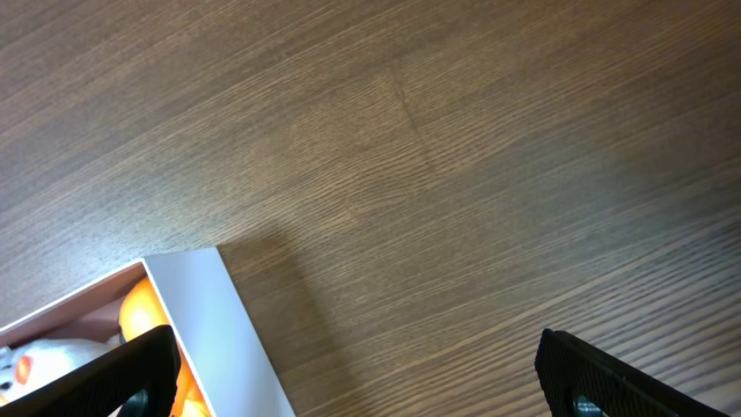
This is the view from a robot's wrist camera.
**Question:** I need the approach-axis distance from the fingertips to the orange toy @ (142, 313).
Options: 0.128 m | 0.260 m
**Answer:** 0.128 m

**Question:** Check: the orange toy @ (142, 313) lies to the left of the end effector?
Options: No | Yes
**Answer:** Yes

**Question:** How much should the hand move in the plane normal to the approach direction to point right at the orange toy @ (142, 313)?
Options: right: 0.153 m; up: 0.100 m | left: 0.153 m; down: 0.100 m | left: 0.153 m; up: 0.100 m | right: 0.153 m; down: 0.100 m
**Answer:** left: 0.153 m; down: 0.100 m

